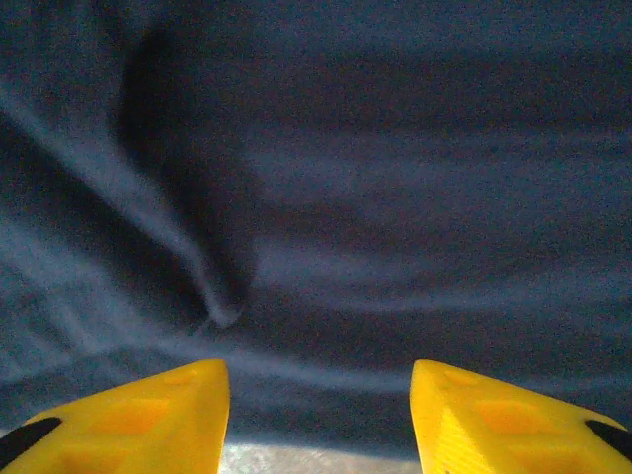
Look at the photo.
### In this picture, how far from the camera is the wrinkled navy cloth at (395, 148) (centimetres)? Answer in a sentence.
The camera is separated from the wrinkled navy cloth at (395, 148) by 11.6 centimetres.

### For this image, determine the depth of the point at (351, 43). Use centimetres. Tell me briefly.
The point at (351, 43) is at a depth of 10.7 centimetres.

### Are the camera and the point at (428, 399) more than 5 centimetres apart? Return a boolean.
true

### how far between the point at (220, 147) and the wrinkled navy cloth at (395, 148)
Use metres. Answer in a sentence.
In the real scene, the point at (220, 147) and the wrinkled navy cloth at (395, 148) are separated by 0.054 metres, point to point.

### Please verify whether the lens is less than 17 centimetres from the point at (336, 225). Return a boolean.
true

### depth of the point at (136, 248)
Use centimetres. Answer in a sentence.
The range from the camera to the point at (136, 248) is 13.2 centimetres.

